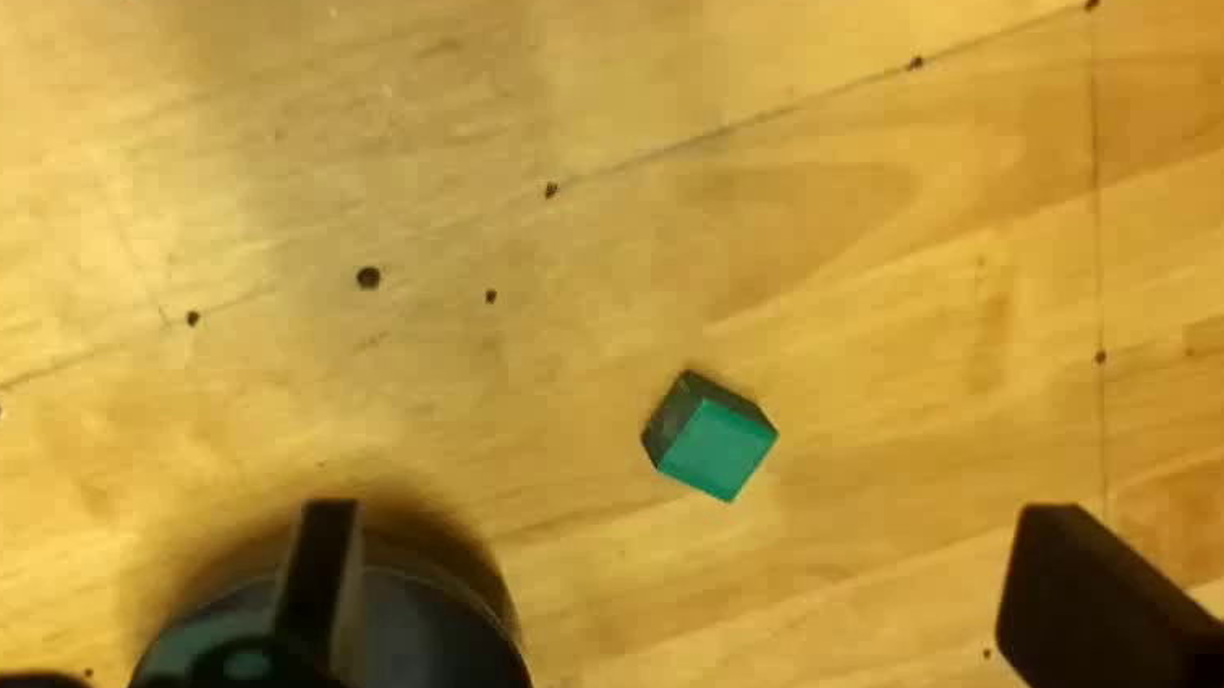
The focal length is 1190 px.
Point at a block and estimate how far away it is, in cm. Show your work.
Position in the image: (713, 447)
Edges: (655, 406), (758, 468)
Apparent span = √((758 - 655)² + (468 - 406)²) = 120 px
Physical span ≈ 5.1 cm
Distance from the camera = focal length · physical span / apparent span = 1190 · 5.1 / 120 = 50.6 cm
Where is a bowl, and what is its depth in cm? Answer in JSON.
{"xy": [444, 658], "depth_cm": 50.4}
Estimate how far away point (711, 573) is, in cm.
57.3
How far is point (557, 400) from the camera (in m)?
0.520
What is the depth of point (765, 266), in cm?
50.2
